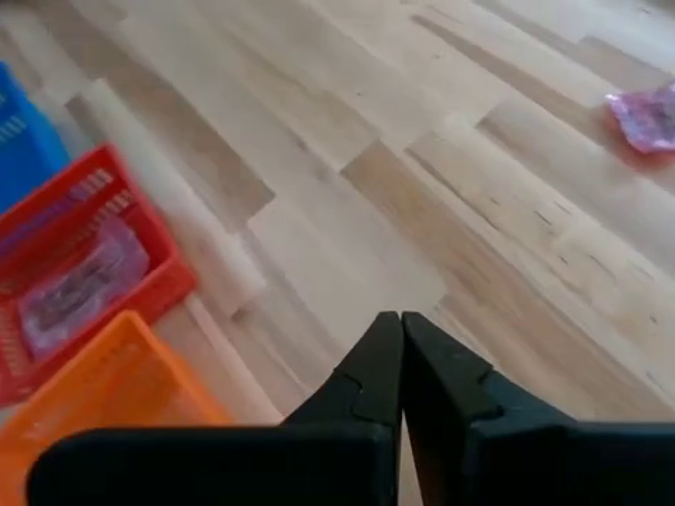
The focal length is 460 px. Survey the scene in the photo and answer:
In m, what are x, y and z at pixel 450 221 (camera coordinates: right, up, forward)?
(0.075, 0.021, 0.297)

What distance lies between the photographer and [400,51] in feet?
1.182

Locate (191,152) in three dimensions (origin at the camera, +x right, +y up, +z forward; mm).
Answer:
(-116, 81, 373)

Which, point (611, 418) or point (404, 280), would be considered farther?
point (404, 280)

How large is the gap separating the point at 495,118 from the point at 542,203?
73mm

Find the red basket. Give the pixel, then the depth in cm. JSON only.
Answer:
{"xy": [72, 287], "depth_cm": 33.7}

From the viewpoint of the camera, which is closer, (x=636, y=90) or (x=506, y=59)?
(x=636, y=90)

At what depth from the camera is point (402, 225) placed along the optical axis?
30.4cm

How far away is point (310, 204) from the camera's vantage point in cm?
32.8

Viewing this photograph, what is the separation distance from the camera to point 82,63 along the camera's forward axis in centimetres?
44.7

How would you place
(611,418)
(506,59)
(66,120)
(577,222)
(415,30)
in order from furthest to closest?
(66,120), (415,30), (506,59), (577,222), (611,418)

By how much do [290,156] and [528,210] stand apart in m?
0.175

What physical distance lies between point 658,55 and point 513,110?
0.348 ft

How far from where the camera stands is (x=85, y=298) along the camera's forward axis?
329mm

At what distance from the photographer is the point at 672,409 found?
0.743 ft

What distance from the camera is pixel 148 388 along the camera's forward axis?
0.977 ft

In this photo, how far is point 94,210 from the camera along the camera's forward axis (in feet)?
1.114

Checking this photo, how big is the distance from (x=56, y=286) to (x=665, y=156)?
16.83 inches
